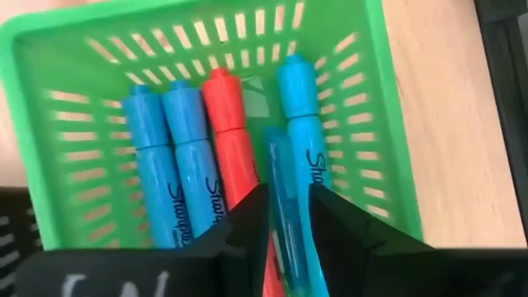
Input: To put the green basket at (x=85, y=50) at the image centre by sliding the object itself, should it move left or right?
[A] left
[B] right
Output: B
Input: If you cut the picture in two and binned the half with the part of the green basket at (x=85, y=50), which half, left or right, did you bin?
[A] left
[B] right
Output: A
